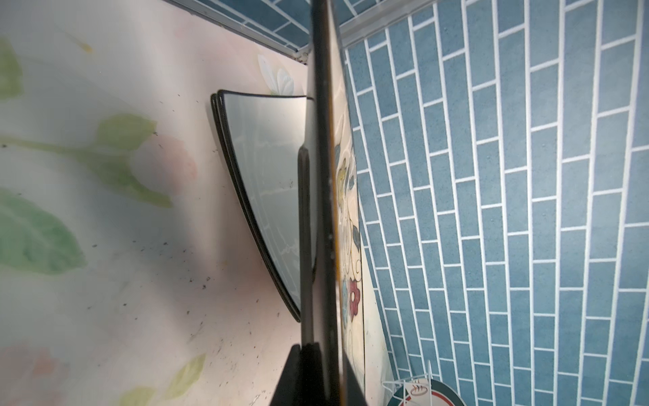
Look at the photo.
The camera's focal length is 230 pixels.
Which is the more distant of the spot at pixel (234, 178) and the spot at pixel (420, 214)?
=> the spot at pixel (420, 214)
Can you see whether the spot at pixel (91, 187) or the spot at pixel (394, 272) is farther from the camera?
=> the spot at pixel (394, 272)
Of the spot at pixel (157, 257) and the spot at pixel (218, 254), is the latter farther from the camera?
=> yes
